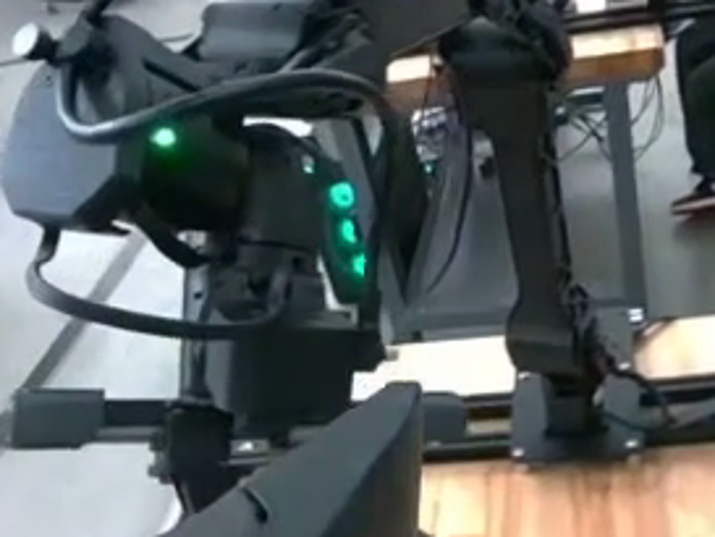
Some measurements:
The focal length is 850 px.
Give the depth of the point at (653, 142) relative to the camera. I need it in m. 3.092 metres.
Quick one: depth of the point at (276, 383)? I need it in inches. 14.2 inches.
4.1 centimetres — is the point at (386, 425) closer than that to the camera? No.
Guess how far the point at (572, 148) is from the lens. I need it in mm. 2987 millimetres.
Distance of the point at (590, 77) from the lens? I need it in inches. 65.7 inches.
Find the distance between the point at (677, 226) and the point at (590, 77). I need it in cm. 117.6 centimetres.
